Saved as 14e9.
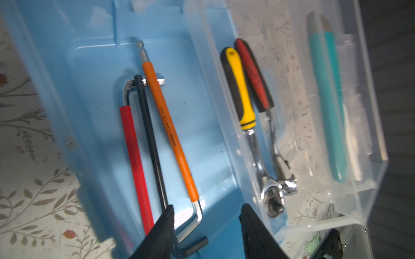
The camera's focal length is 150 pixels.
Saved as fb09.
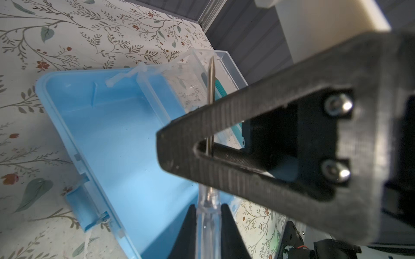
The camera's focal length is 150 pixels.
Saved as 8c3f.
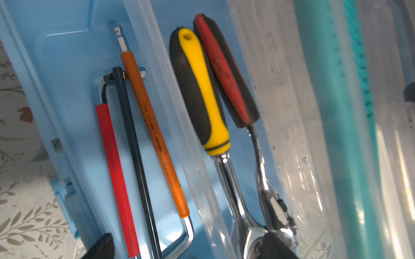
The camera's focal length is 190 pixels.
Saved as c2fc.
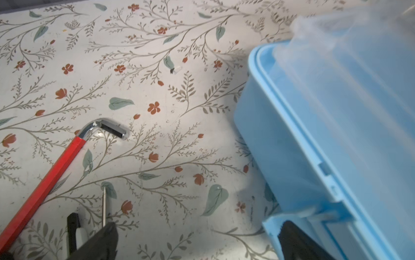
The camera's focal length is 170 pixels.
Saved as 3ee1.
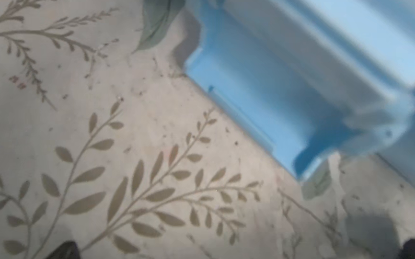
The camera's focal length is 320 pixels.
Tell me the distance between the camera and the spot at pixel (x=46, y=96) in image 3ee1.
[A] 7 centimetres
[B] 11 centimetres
[B] 11 centimetres
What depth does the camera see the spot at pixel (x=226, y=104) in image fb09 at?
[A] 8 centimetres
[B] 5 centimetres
[B] 5 centimetres
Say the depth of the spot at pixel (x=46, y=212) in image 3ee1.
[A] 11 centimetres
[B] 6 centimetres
[A] 11 centimetres
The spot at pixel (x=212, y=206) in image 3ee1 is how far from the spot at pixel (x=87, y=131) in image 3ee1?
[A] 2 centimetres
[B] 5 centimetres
[B] 5 centimetres
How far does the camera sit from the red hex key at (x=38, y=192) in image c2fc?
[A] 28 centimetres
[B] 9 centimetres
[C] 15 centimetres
[C] 15 centimetres
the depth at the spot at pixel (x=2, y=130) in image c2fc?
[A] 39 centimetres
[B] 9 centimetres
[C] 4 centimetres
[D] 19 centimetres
[D] 19 centimetres
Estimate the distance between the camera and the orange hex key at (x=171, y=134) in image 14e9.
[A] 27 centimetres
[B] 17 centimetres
[B] 17 centimetres
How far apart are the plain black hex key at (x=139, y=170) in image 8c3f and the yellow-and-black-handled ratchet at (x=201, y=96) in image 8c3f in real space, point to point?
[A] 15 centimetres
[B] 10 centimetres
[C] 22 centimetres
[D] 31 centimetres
[B] 10 centimetres
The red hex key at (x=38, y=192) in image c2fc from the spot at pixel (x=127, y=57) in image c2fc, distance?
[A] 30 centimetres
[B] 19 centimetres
[B] 19 centimetres
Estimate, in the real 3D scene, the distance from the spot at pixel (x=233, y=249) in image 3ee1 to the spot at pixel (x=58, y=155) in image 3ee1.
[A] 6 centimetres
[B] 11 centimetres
[A] 6 centimetres
